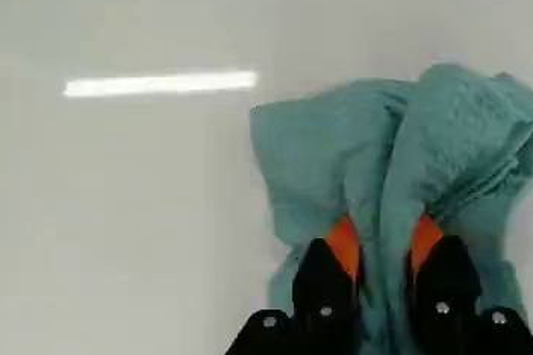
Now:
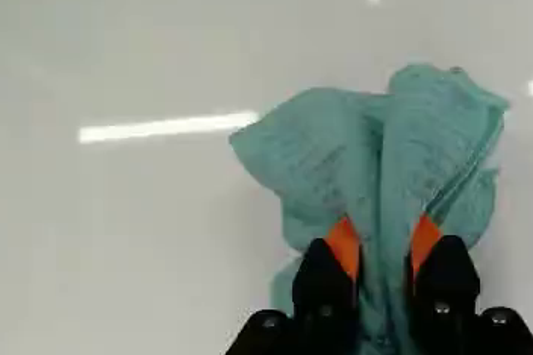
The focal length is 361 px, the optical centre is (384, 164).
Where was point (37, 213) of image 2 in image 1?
out of view
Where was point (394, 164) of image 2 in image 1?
moved
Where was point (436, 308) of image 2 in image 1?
on the gripper
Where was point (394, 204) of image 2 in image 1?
moved
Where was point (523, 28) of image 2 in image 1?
out of view
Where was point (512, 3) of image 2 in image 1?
out of view
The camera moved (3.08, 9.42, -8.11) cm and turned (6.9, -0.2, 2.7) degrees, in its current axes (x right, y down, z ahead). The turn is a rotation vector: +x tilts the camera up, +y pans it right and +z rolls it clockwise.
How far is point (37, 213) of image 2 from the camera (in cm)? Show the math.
In image 1: out of view, so can't triangulate
Depth ≈ 28.5 cm
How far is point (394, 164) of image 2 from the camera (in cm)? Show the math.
In image 1: it moved, so can't triangulate
Depth ≈ 14.7 cm
